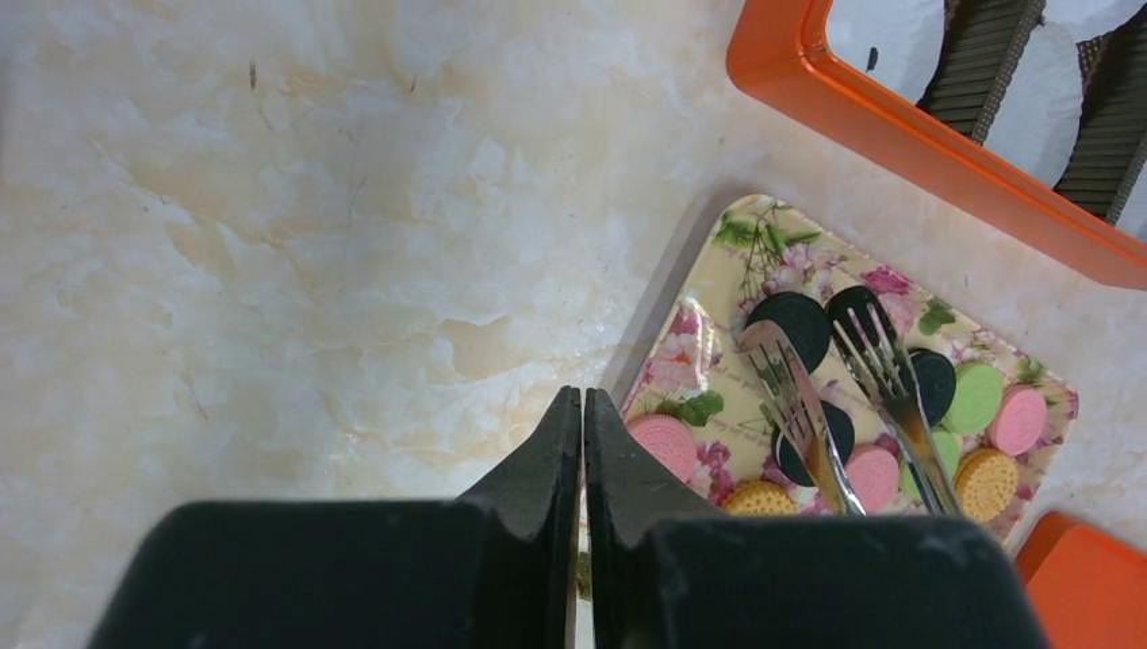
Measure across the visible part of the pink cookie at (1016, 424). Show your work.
True span: about 4.3 cm
Edges: (1004, 450), (1035, 389)
Span in pixels = sqrt((1035 - 1004)^2 + (450 - 389)^2) = 68 px
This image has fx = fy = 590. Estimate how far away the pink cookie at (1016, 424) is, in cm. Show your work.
Distance = focal length * true span / span in pixels = 590 * 4.3 / 68 = 37.3 cm
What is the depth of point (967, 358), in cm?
34.6
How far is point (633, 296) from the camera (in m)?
0.275
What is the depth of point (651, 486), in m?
0.087
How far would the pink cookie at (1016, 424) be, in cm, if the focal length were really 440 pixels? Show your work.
Distance = focal length * true span / span in pixels = 440 * 4.3 / 68 = 27.8 cm
